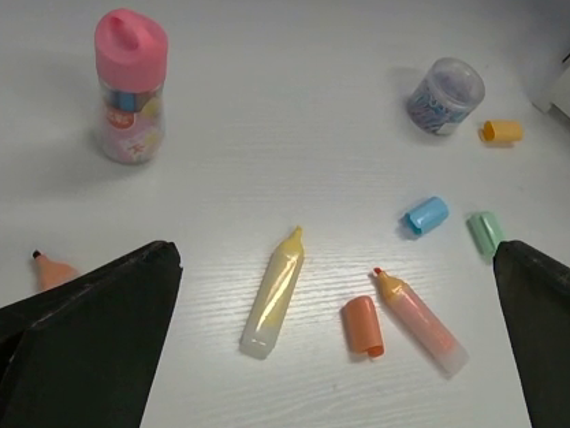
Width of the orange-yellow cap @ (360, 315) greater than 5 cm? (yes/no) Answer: No
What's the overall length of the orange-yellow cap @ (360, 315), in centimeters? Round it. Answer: 4 cm
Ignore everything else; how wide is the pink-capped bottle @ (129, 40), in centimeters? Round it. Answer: 4 cm
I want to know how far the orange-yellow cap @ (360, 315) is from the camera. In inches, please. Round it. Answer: 16 in
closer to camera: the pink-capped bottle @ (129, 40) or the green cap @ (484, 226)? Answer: The pink-capped bottle
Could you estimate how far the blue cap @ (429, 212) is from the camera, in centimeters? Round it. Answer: 47 cm
